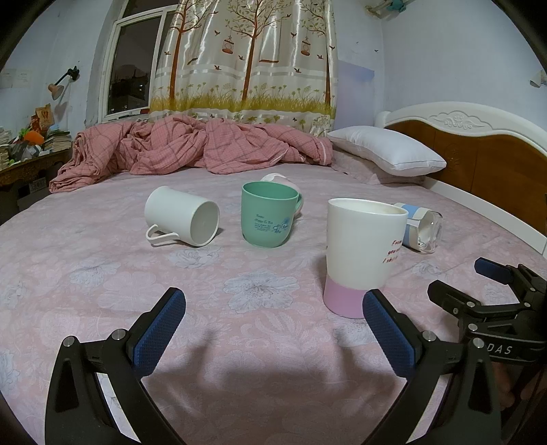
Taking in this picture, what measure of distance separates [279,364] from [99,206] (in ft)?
1.994

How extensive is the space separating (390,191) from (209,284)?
78.7 centimetres

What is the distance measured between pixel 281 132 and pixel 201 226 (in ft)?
3.194

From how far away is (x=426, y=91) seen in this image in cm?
85.0

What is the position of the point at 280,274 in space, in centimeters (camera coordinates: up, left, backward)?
(-5.6, -1.1, -25.9)

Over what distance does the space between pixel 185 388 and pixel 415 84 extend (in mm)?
1712

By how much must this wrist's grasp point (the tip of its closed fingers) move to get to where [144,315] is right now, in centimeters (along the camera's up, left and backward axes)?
(-0.4, 5.7, 5.5)

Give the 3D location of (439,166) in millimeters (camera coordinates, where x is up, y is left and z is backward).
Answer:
(315, -847, -784)

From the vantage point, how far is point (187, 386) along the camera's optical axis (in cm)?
11.0

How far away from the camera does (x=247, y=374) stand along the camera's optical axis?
0.421 ft

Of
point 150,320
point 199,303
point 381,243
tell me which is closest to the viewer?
point 150,320

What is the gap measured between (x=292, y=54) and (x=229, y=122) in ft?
2.038

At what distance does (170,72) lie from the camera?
0.931 meters

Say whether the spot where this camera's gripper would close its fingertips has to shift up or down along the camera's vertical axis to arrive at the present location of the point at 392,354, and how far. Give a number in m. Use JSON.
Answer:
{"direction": "down", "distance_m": 0.018}

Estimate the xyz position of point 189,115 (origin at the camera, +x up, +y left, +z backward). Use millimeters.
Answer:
(695, 507, -1080)

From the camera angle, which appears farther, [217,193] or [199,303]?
[217,193]

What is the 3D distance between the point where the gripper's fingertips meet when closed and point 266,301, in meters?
0.092

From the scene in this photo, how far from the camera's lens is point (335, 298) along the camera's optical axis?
0.191 metres

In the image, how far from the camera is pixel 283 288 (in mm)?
233

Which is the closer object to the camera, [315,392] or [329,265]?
[315,392]

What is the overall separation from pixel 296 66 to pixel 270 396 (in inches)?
56.46

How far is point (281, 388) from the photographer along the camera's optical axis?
0.119 m

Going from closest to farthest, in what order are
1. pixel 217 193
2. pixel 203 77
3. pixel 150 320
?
pixel 150 320 → pixel 217 193 → pixel 203 77

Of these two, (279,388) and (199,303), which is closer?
(279,388)

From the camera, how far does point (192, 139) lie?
912mm

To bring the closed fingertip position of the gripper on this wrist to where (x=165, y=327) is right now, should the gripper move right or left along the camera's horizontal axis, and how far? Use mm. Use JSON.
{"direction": "left", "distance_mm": 49}

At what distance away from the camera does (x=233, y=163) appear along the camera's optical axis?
0.930 m
